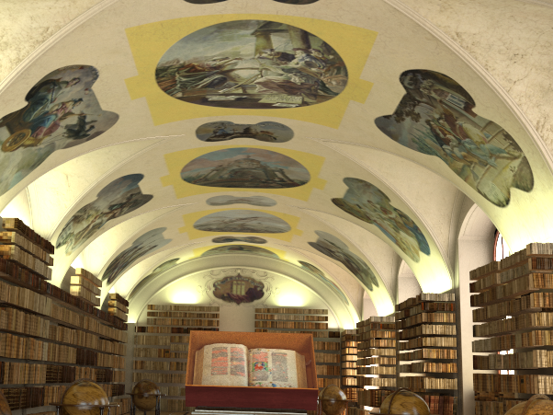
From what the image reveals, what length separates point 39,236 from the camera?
19.4m

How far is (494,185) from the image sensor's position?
16510mm

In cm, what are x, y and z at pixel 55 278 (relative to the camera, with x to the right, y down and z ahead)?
(-654, 210, 2368)

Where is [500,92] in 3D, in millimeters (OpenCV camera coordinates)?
(3634, -1874, 13683)

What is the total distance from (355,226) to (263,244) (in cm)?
863

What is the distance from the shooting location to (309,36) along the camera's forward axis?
47.3 feet

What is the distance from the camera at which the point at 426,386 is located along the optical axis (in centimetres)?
2089

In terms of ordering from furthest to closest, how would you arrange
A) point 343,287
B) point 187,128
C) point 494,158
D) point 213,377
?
point 343,287
point 187,128
point 494,158
point 213,377

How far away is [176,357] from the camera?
122 feet

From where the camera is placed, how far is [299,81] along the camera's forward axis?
1657cm

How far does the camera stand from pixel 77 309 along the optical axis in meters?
25.4

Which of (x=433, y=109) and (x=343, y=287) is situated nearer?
(x=433, y=109)

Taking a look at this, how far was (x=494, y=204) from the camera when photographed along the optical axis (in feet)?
56.0

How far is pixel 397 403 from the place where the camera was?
48.1 ft

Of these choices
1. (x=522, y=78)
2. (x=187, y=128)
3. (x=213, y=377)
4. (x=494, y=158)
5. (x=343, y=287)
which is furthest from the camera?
(x=343, y=287)

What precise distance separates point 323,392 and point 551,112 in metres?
14.0

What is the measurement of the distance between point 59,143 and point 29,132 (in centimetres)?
147

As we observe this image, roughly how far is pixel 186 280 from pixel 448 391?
63.0 ft

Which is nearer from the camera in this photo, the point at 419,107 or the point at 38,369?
the point at 419,107

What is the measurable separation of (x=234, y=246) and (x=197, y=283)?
3106 millimetres

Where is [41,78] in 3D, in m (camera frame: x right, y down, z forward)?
(-4.08, -2.24, 13.91)

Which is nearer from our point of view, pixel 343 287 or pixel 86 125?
pixel 86 125

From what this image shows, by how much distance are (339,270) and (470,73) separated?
921 inches
